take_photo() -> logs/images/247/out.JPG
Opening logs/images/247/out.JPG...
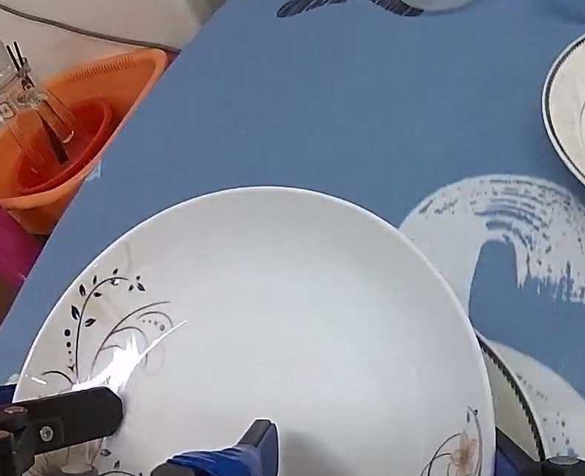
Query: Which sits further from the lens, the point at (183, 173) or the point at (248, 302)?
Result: point at (183, 173)
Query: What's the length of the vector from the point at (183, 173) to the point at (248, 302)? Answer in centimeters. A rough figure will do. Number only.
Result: 21
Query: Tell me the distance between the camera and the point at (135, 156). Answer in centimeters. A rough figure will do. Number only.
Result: 42
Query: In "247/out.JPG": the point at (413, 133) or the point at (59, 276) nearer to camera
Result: point at (413, 133)
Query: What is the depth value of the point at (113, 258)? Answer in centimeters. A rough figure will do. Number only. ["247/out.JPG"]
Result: 19
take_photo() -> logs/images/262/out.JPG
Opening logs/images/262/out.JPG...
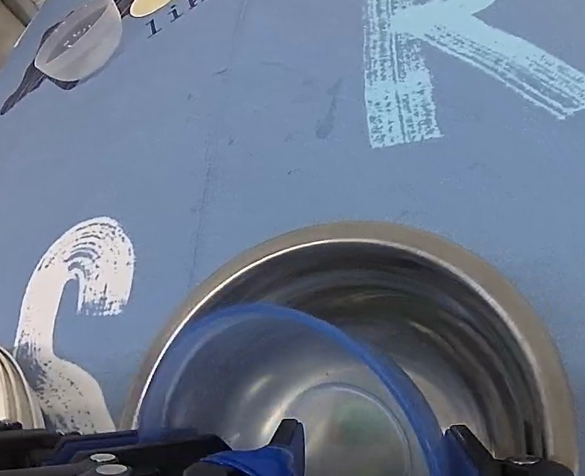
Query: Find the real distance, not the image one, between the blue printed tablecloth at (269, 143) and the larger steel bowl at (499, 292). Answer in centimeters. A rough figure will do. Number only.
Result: 18
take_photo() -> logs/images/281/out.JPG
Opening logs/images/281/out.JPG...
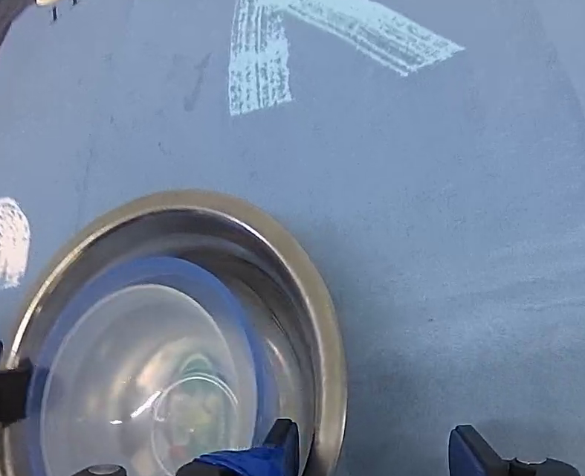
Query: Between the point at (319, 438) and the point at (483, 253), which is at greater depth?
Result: point at (483, 253)
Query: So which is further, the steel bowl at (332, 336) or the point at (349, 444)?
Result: point at (349, 444)
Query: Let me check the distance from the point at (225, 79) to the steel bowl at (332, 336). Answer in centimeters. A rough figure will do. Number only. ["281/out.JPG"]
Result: 20
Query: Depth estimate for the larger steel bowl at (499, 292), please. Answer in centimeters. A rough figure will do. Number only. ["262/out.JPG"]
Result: 13
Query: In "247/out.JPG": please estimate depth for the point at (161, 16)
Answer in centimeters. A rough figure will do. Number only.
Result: 70
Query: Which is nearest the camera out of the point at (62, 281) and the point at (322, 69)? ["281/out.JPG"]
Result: point at (62, 281)
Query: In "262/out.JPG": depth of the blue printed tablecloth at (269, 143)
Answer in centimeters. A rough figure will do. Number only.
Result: 29
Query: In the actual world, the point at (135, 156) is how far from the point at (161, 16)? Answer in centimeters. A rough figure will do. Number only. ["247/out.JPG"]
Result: 37
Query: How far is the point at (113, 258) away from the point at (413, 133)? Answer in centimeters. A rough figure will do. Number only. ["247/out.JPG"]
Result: 19
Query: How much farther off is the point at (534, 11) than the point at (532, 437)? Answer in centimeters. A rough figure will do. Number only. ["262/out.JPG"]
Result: 14
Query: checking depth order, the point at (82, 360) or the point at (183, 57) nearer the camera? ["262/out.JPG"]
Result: point at (82, 360)
